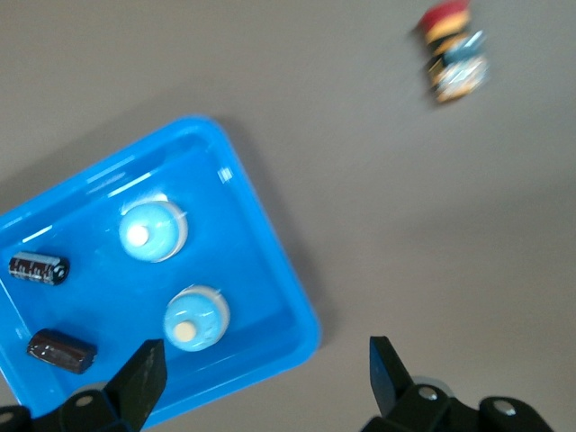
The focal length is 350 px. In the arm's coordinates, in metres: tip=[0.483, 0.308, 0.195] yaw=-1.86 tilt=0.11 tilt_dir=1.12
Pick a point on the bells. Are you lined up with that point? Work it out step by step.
Bells: at (153, 231)
Where the gripper would land: (298, 256)
Error right in the picture ~ -0.133 m
Error up in the picture ~ 0.031 m
Picture right, in the arm's axes = (cos(yaw), sin(yaw)) = (cos(-1.86), sin(-1.86)) = (-0.285, -0.958)
Picture up, in the arm's axes = (-sin(yaw), cos(yaw)) = (0.958, -0.285)
Move = error right * picture right + error up * picture up = -0.133 * (-0.285, -0.958) + 0.031 * (0.958, -0.285) = (0.068, 0.119) m
Goal = tip + move = (0.483, 0.308) + (0.068, 0.119) = (0.551, 0.427) m
Length of the move = sqrt(0.068**2 + 0.119**2) = 0.137 m
Lined up (within 0.02 m)? 0.137 >= 0.02, so no
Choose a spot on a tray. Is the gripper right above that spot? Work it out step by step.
Tray: at (289, 271)
Where the gripper would land: (298, 256)
Error right in the picture ~ -0.006 m
Error up in the picture ~ -0.007 m
Picture right, in the arm's axes = (cos(yaw), sin(yaw)) = (cos(-1.86), sin(-1.86)) = (-0.285, -0.958)
Picture up, in the arm's axes = (-sin(yaw), cos(yaw)) = (0.958, -0.285)
Move = error right * picture right + error up * picture up = -0.006 * (-0.285, -0.958) + (-0.007) * (0.958, -0.285) = (-0.005, 0.008) m
Goal = tip + move = (0.483, 0.308) + (-0.005, 0.008) = (0.478, 0.316) m
Length of the move = sqrt((-0.005)**2 + 0.008**2) = 0.009 m
Lined up (within 0.02 m)? 0.009 < 0.02, so yes
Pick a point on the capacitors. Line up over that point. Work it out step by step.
Capacitors: at (39, 268)
Where the gripper would land: (298, 256)
Error right in the picture ~ -0.263 m
Error up in the picture ~ -0.008 m
Picture right, in the arm's axes = (cos(yaw), sin(yaw)) = (cos(-1.86), sin(-1.86)) = (-0.285, -0.958)
Picture up, in the arm's axes = (-sin(yaw), cos(yaw)) = (0.958, -0.285)
Move = error right * picture right + error up * picture up = -0.263 * (-0.285, -0.958) + (-0.008) * (0.958, -0.285) = (0.067, 0.254) m
Goal = tip + move = (0.483, 0.308) + (0.067, 0.254) = (0.550, 0.562) m
Length of the move = sqrt(0.067**2 + 0.254**2) = 0.263 m
Already lined up (within 0.02 m)? 0.263 >= 0.02, so no
